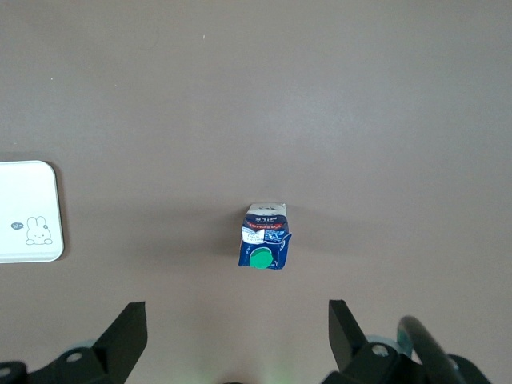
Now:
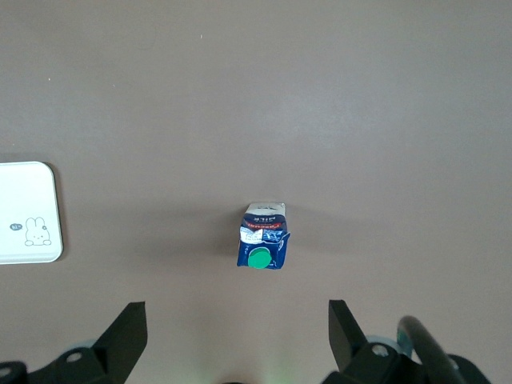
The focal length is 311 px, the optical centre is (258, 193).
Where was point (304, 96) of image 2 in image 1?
[306, 97]
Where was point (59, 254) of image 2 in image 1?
[60, 254]
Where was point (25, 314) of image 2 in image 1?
[25, 313]
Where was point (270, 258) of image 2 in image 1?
[271, 258]
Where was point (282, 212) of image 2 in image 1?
[284, 212]
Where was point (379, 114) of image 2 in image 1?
[380, 115]
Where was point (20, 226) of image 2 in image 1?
[21, 225]
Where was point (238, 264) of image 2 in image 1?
[240, 264]
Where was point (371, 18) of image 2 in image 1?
[373, 20]
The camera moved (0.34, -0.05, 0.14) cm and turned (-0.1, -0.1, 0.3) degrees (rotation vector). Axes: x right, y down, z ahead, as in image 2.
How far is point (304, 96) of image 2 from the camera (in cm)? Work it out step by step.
Same point in image 1: (306, 97)
Lens distortion: small
Corrected for the turn = (306, 97) rotated by (0.1, 0.1, -0.3) degrees = (306, 96)
Disparity in x = 306 - 304 = 2 px, too small to triangulate
Depth by eye: about 61.1 cm
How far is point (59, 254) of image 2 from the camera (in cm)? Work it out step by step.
Same point in image 1: (60, 254)
Lens distortion: small
Corrected for the turn = (60, 254) rotated by (0.1, 0.1, -0.3) degrees = (61, 254)
Disparity in x = 61 - 59 = 2 px, too small to triangulate
Depth by eye: about 66.8 cm
